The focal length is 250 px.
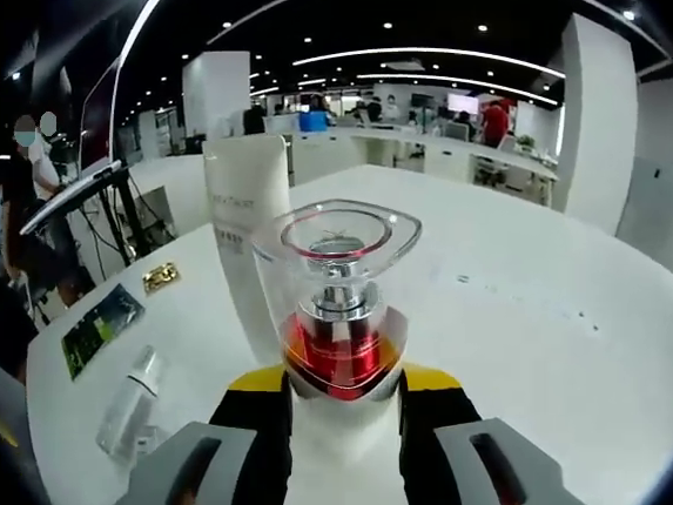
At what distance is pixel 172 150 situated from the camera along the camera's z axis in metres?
4.131

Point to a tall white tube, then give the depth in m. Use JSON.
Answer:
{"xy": [246, 206], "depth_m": 0.094}

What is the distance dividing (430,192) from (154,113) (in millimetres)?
5739

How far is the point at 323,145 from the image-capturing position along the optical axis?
2.514m

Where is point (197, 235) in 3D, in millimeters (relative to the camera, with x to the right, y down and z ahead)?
(-271, -35, 433)

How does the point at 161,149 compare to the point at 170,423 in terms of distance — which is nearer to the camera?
the point at 170,423

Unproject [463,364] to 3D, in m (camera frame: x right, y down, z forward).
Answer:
(0.116, 0.102, 0.190)

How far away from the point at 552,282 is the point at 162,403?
1.701 feet

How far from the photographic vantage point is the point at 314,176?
9.152 feet

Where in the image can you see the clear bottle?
(130,411)

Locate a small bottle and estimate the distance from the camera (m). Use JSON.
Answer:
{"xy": [340, 323], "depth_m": 0.070}

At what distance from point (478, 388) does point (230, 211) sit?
8.89 inches

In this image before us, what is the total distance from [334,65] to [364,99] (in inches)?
44.61

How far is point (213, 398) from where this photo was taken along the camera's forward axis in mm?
165

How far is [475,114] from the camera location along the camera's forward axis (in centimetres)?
351.7

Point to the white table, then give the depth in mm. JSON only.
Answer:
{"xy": [530, 323], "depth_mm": 219}

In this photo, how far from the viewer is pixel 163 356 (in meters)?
0.195

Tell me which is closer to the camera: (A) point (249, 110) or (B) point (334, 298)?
(B) point (334, 298)

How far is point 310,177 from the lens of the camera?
9.244 feet

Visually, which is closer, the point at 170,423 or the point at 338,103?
the point at 170,423

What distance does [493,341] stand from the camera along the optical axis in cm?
20.8
